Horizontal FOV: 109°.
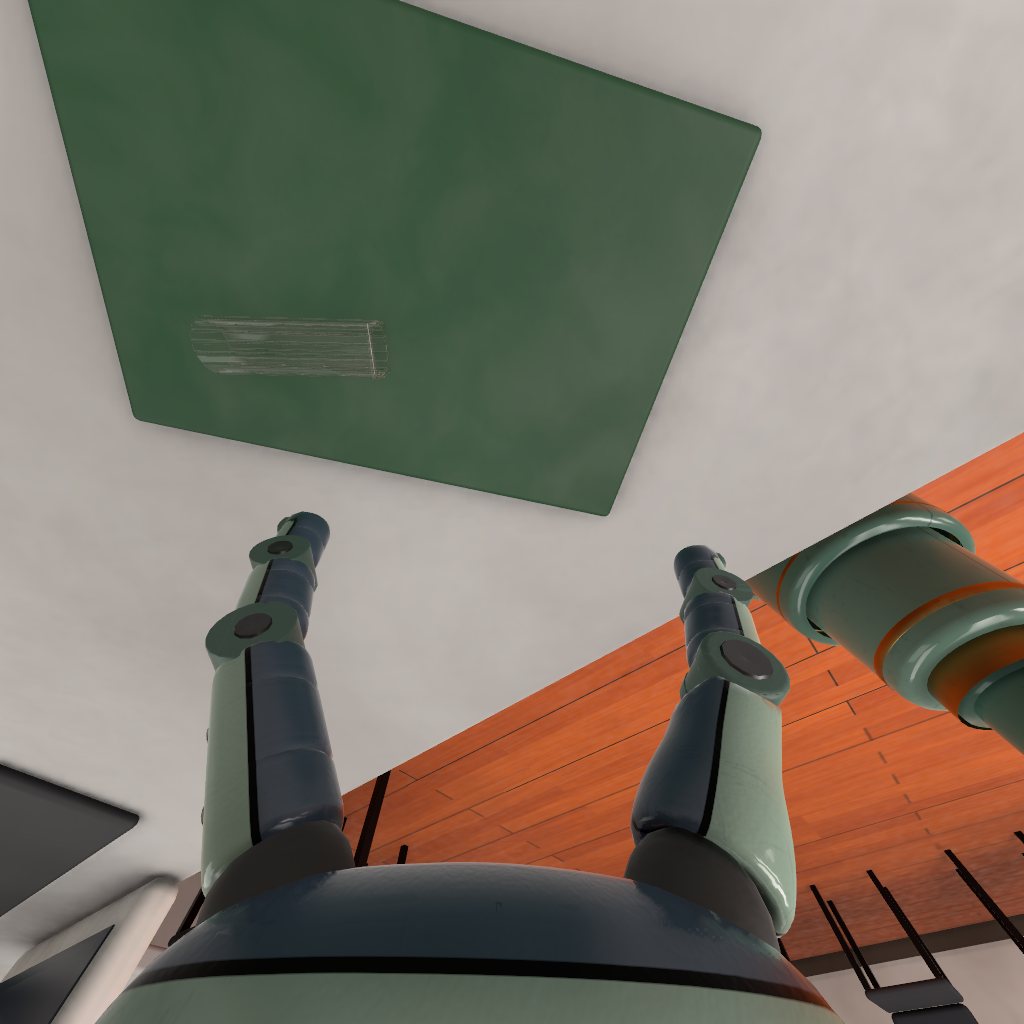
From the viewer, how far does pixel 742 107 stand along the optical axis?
164 millimetres

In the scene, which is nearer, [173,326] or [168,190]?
[168,190]

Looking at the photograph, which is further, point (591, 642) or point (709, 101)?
point (591, 642)

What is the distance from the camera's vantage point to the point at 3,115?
163 mm

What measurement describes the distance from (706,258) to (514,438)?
0.131m

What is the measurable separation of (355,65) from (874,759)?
289.2 cm

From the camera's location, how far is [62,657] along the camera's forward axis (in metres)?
0.325

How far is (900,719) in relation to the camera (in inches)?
65.21

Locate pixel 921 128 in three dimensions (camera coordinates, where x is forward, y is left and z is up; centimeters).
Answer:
(16.7, -19.1, 17.9)

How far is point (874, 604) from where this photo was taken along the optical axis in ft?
1.373

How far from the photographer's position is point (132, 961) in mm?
477

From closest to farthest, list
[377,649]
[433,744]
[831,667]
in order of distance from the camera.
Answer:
[377,649] → [433,744] → [831,667]

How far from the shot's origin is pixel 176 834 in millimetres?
484

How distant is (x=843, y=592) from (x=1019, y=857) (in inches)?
161.21

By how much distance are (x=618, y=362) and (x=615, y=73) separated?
118 millimetres

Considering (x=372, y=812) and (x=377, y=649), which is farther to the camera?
(x=372, y=812)

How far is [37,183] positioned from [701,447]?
14.94 inches

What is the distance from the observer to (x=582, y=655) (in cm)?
32.9

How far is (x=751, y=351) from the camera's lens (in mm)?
211

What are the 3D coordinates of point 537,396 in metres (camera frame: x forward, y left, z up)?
(0.208, -0.015, 0.067)

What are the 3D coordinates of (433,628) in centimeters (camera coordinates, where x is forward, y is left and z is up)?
(31.2, 6.8, -10.1)

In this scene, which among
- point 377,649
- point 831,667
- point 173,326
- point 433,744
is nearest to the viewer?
point 173,326

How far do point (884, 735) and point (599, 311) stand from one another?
258.8 centimetres
